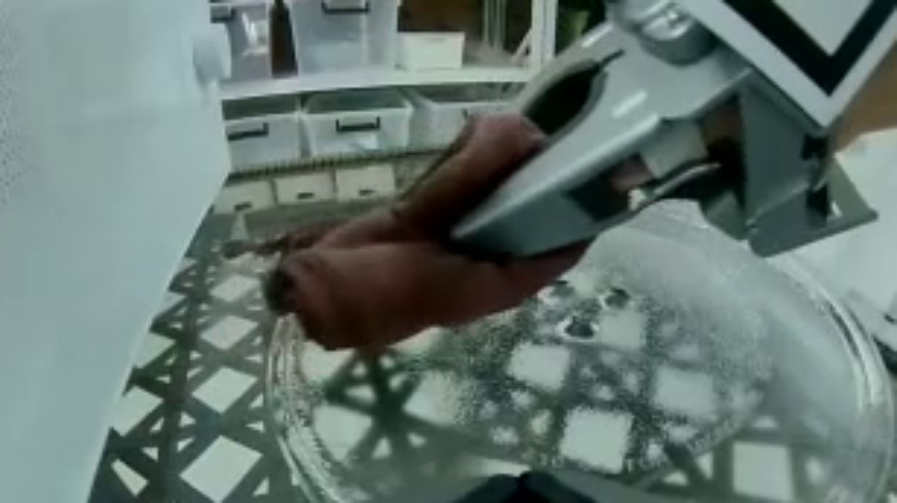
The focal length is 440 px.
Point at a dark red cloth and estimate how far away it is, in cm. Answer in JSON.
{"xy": [378, 276], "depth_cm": 15.4}
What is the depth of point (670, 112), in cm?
11.9
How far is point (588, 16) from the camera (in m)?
1.87
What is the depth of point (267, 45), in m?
1.37
